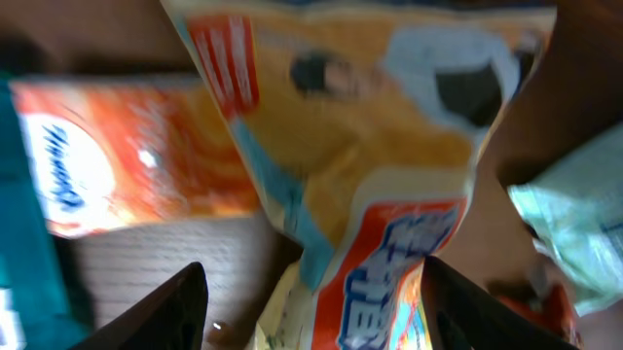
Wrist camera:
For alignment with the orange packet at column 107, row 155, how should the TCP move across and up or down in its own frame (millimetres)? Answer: left: 72 / up: 30
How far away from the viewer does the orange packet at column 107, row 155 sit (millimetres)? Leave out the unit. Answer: 113
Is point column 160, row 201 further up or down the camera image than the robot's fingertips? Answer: up
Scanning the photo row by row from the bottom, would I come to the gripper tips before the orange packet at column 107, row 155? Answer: yes
